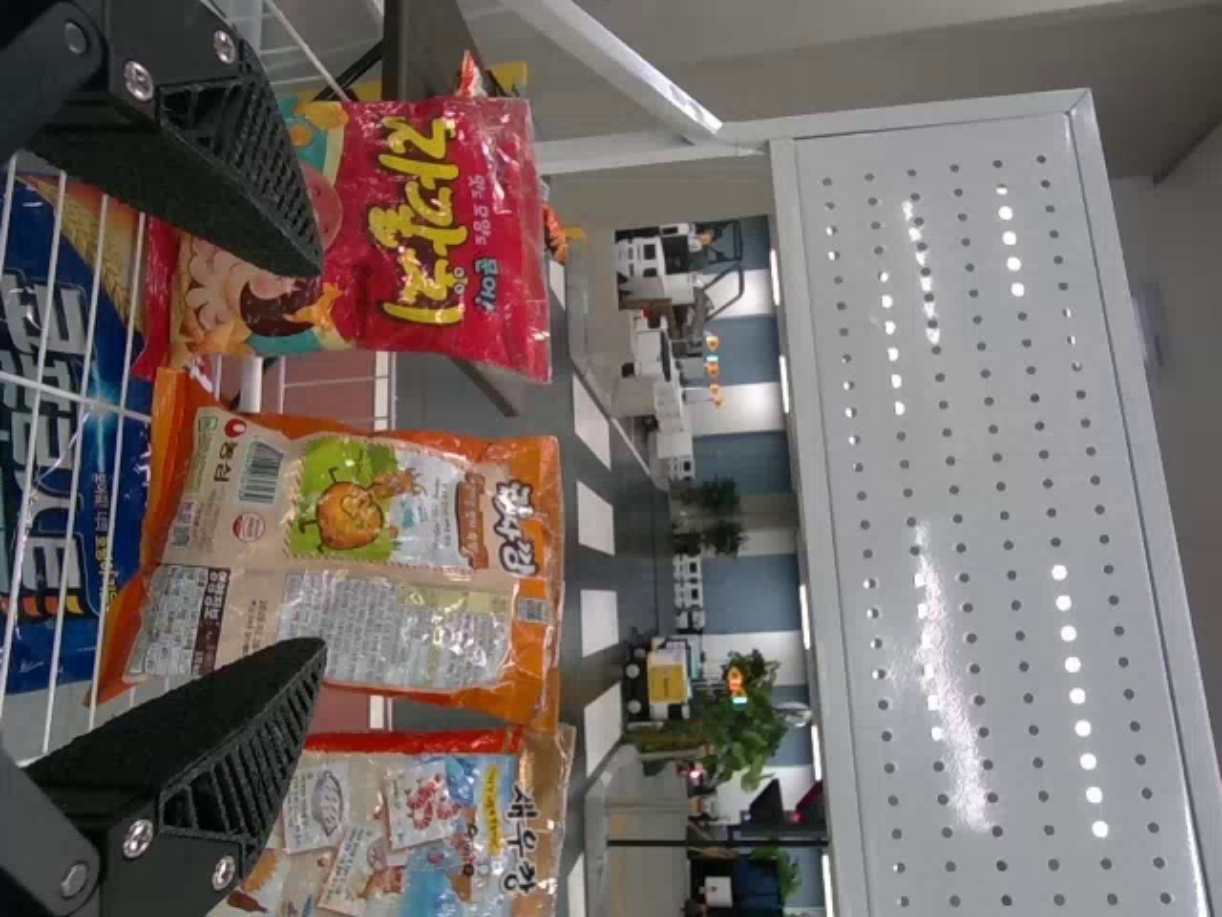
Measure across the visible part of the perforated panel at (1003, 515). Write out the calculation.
Actual size ≈ 18.8 cm
Opposite edges: (807, 533), (1166, 501)
Size in the image = sqrt((1166 - 807)^2 + (533 - 501)^2) = 360 px
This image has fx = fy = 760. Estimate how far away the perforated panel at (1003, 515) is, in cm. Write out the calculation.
Distance from the camera = focal length * actual size / size in the image = 760 * 18.8 / 360 = 39.7 cm
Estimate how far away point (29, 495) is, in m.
0.38
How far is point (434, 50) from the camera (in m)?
1.39
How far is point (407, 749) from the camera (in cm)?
38.6
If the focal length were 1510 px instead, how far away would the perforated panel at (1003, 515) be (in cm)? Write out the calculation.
Distance from the camera = focal length * actual size / size in the image = 1510 * 18.8 / 360 = 78.9 cm
